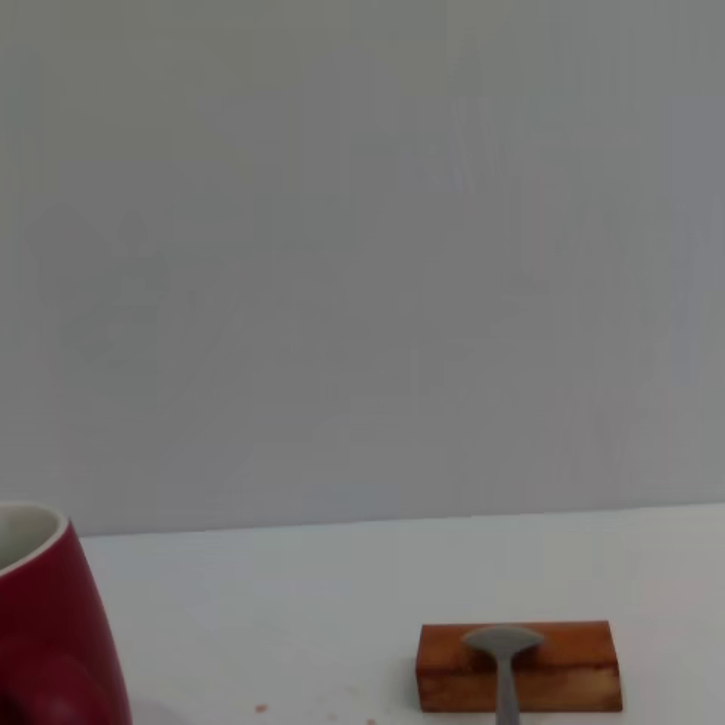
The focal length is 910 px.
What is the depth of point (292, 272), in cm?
43.8
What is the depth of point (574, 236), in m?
0.41
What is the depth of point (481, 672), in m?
0.28
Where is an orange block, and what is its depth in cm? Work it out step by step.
Pixel: (518, 668)
Endpoints: (416, 666), (618, 666)
Span in pixels = 618 - 416 = 202 px
Physical span: about 6.0 cm
Distance from the camera = focal length * physical span / span in pixels = 910 * 6.0 / 202 = 27.0 cm
